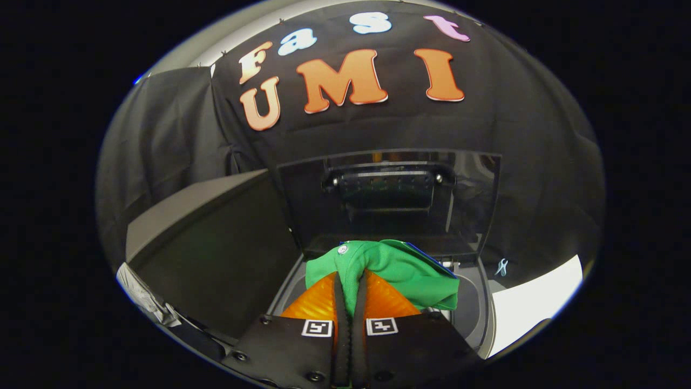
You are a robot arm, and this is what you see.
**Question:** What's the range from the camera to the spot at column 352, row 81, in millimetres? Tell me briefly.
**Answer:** Somewhere near 568 mm.

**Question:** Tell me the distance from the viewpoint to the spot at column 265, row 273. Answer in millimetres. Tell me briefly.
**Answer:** Its depth is about 306 mm.

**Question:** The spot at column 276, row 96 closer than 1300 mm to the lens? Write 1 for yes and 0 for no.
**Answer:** 1

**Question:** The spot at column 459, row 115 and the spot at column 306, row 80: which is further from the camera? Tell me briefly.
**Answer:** The spot at column 306, row 80 is deeper.

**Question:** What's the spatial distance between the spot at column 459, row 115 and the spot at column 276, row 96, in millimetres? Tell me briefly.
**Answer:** Roughly 847 mm in a straight line.

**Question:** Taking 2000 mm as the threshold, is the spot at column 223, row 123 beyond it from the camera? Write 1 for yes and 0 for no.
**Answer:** 0

